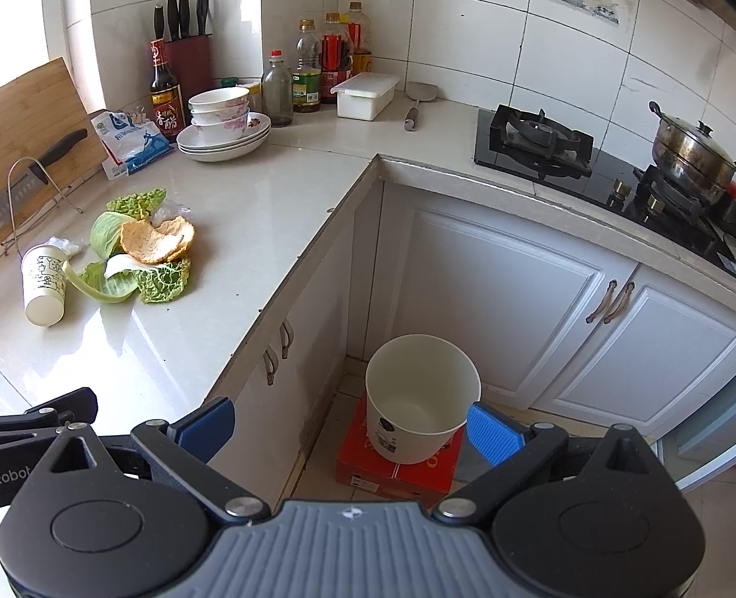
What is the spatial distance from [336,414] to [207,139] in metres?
0.901

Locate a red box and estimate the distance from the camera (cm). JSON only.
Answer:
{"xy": [398, 471], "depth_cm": 85.3}

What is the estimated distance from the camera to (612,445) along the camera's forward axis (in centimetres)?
7.1

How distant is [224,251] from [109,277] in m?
0.154

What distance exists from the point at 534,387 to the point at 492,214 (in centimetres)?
61.6

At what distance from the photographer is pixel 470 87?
95.0 cm

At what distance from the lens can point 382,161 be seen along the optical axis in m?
0.644

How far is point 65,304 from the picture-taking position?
0.337m

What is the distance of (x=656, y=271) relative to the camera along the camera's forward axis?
631 mm

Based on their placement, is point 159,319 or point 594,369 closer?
point 159,319

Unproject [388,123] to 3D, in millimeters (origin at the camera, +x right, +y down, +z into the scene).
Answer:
(51, -408, 770)

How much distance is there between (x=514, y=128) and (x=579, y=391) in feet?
2.634

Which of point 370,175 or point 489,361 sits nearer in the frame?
point 370,175

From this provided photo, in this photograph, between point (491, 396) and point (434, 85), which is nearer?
point (434, 85)

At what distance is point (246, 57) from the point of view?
65.6 centimetres

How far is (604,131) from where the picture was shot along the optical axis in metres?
0.876

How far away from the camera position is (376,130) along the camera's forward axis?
2.401ft

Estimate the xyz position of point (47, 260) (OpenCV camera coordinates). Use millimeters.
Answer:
(-386, -54, 309)
